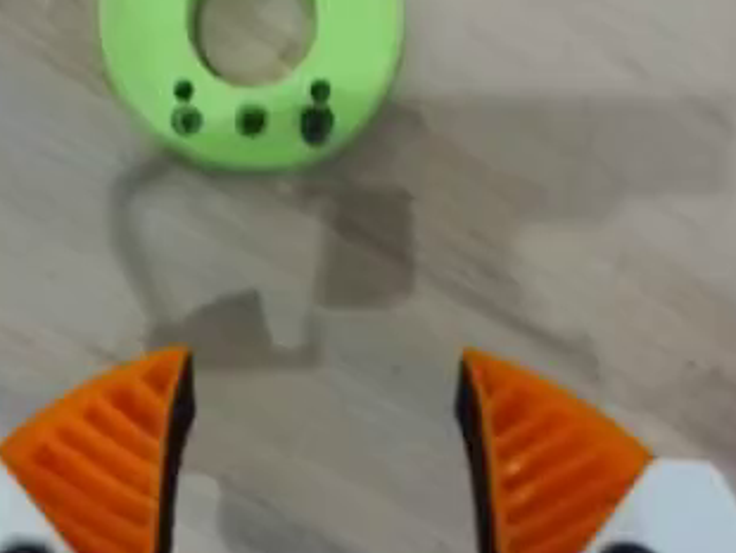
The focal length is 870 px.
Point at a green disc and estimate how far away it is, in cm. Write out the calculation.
Location: (274, 126)
Edges: (103, 37), (402, 37)
Size in pixels = 402 − 103 = 299 px
Actual size ≈ 8.6 cm
Distance from the camera = focal length × actual size / size in pixels = 870 × 8.6 / 299 = 25.0 cm
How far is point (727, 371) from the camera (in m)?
0.290
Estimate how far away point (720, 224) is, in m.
0.280
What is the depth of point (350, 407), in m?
0.292
